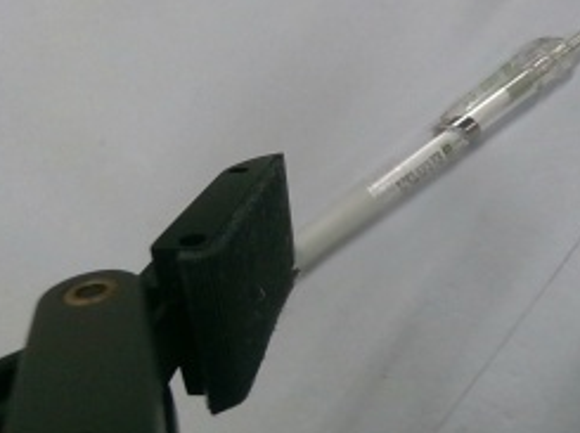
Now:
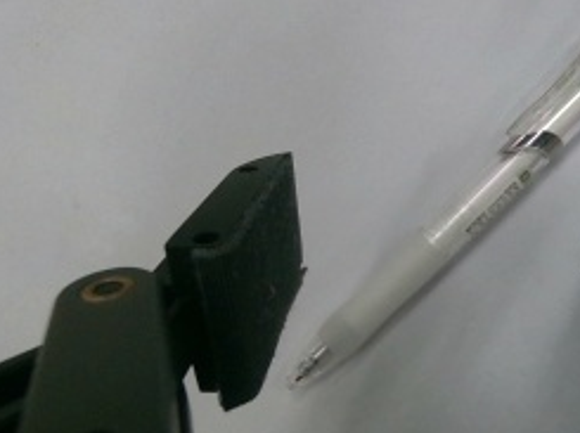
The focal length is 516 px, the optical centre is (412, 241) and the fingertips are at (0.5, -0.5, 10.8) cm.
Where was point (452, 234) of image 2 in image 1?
[386, 186]
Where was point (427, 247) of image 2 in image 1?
[366, 194]
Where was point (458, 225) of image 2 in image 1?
[391, 180]
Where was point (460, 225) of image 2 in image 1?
[393, 180]
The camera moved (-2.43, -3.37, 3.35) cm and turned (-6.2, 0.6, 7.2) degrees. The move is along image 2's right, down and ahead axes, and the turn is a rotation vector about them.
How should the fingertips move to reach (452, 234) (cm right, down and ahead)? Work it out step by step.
Same point in image 1: (386, 186)
Lens distortion: small
Without the rotation = (386, 186) rotated by (6.2, -0.6, -7.2) degrees = (370, 133)
Shift in y = 133 - 234 = -101 px
Pixels from centre = 133 - 241 = -108 px
Depth = (focal length * move down - pixels from centre * move ahead) / shift = (516 * (-3.37) - (-108) * 3.35) / (-101) = (-1738.92 - (-361.8)) / (-101) = -1377.12 / (-101) = 13.6 cm
Right of the camera = (x - centre x) * depth / focal length = (452 - 412) * 13.6 / 516 = 1.1 cm
Down from the camera = (y - centre y) * depth / focal length = (234 - 241) * 13.6 / 516 = -0.2 cm
From the fingertips = (right, down, depth) - fingertips = (1.1, -0.2, 13.6) - (0.5, -0.5, 10.8) = (0.6, 0.3, 2.8) cm
Is that point where the fingertips would close? no
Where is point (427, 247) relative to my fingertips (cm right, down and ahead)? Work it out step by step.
Same point in image 1: (366, 194)
Lens distortion: small
Without the rotation = (366, 194) rotated by (6.2, -0.6, -7.2) degrees = (351, 144)
Shift in y = 144 - 247 = -103 px
Pixels from centre = 144 - 241 = -97 px
Depth = (focal length * move down - pixels from centre * move ahead) / shift = (516 * (-3.37) - (-97) * 3.35) / (-103) = (-1738.92 - (-324.95)) / (-103) = -1413.97 / (-103) = 13.7 cm
Right of the camera = (x - centre x) * depth / focal length = (427 - 412) * 13.7 / 516 = 0.4 cm
Down from the camera = (y - centre y) * depth / focal length = (247 - 241) * 13.7 / 516 = 0.2 cm
From the fingertips = (right, down, depth) - fingertips = (0.4, 0.2, 13.7) - (0.5, -0.5, 10.8) = (-0.1, 0.7, 2.9) cm
Is that point where the fingertips would close? no
